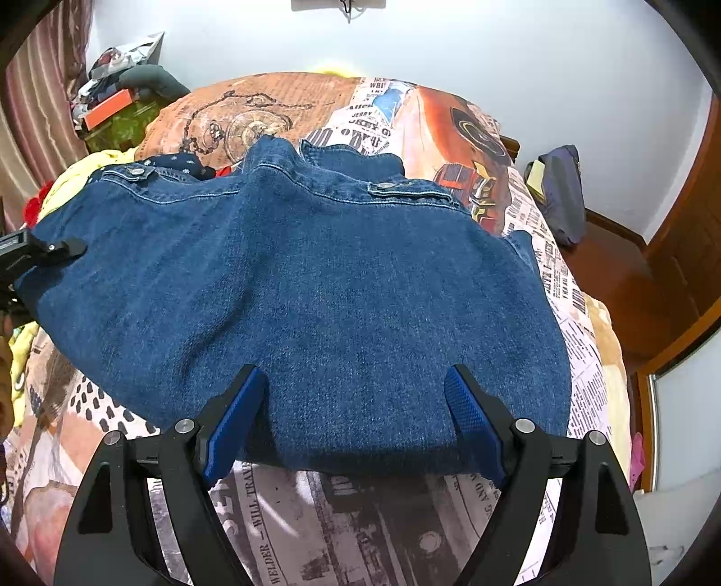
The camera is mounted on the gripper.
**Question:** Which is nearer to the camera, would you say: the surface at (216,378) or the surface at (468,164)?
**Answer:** surface at (216,378)

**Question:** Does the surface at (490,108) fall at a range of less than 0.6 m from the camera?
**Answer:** No.

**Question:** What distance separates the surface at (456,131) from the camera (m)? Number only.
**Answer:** 0.419

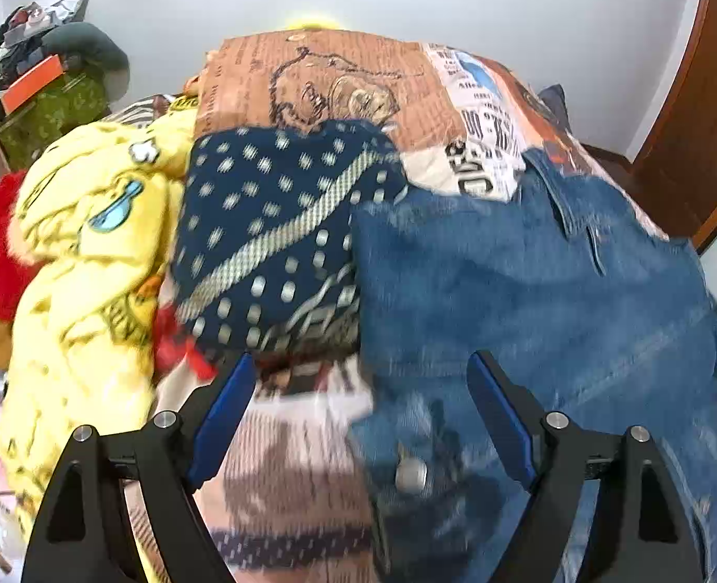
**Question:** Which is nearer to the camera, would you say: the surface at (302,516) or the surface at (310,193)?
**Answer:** surface at (302,516)

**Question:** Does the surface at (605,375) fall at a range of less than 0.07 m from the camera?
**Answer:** No.

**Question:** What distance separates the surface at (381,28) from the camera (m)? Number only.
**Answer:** 0.972

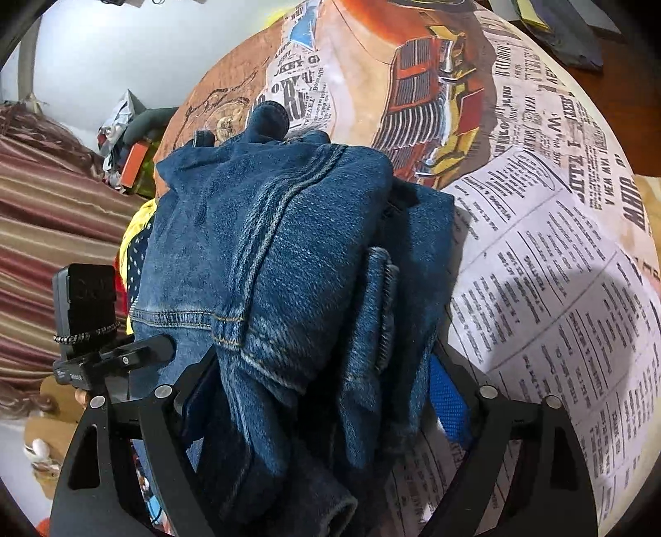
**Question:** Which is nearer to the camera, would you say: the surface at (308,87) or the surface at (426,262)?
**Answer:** surface at (426,262)

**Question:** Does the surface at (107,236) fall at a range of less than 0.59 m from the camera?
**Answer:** No.

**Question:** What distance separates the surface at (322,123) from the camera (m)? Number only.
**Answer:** 0.239

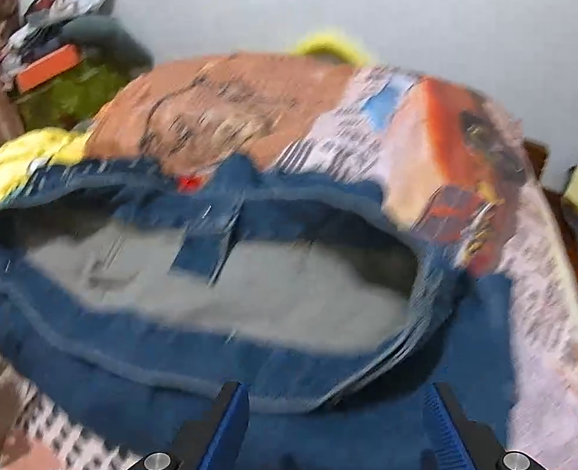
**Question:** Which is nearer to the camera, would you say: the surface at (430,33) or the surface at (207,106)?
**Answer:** surface at (207,106)

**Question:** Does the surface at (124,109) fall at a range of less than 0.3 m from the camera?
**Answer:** No.

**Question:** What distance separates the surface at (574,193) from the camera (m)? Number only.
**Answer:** 1.020

